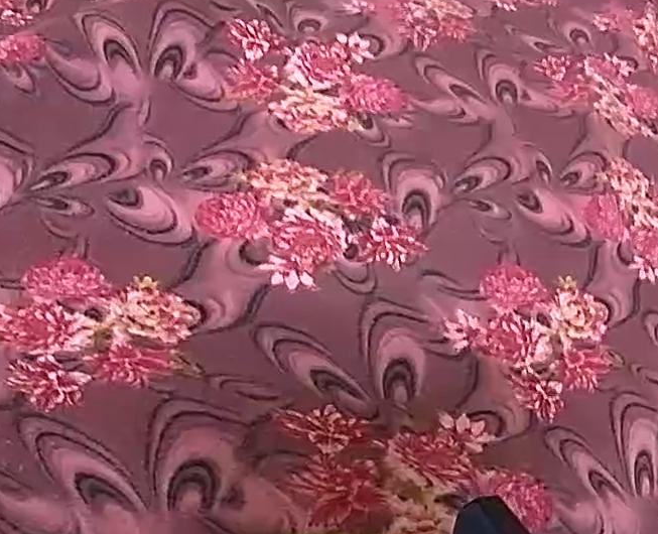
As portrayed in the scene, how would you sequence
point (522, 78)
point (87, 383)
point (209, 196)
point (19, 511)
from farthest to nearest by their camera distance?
point (522, 78), point (209, 196), point (87, 383), point (19, 511)

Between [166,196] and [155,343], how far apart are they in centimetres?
6.4

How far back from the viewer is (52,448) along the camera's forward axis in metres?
0.147

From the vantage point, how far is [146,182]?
0.231 m

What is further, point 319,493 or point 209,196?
point 209,196

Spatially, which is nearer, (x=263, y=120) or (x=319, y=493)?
(x=319, y=493)

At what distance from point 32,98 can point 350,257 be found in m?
0.149

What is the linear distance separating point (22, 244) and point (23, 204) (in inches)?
0.81

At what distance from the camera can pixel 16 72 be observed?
0.238m

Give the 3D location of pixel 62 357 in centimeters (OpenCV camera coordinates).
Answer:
(-8.0, 2.7, 17.5)

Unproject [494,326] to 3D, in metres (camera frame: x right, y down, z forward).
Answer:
(0.059, 0.020, 0.215)

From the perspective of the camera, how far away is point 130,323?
0.633 feet

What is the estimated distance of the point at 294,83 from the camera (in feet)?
0.878

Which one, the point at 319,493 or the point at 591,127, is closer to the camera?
the point at 319,493

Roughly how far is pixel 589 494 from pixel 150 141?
8.13 inches

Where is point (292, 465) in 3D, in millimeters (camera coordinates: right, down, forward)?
(-9, 54, 165)

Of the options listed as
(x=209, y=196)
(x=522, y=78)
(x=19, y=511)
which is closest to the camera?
(x=19, y=511)

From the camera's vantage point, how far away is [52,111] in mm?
237

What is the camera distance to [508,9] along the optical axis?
1.153ft

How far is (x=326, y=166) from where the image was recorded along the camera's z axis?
0.243 meters

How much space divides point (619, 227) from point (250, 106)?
0.167 m

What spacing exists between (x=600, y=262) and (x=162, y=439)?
0.183 m

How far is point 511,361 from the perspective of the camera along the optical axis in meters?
0.208
